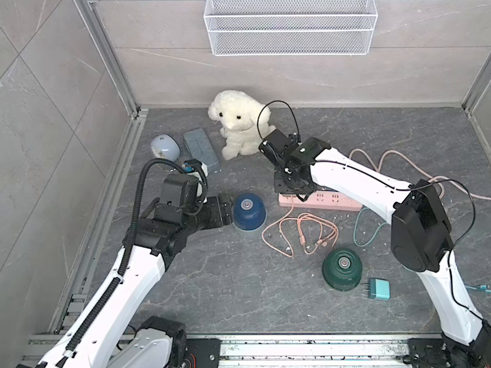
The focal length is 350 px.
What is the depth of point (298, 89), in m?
1.219
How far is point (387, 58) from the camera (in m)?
1.117
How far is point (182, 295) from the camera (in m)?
0.839
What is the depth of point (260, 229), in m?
0.884
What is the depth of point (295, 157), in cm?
67.2
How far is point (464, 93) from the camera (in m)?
1.247
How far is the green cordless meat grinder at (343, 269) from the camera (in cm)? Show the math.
Real size ≈ 9.1 cm
Edge pixels: (343, 247), (343, 291)
Size in the image = 291 - 247 = 44 px
Depth = focal length * real size / size in the image = 350 * 9.1 / 44 = 72.4 cm
